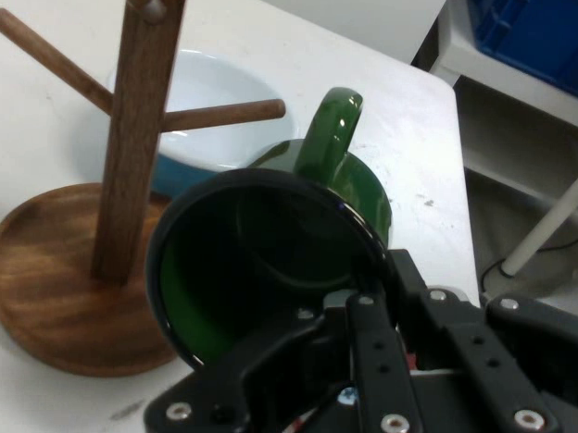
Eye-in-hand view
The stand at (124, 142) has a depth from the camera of 10.7 in.
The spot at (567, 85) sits 45.0 in from the camera.
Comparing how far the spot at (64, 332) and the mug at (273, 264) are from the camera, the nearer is the mug at (273, 264).
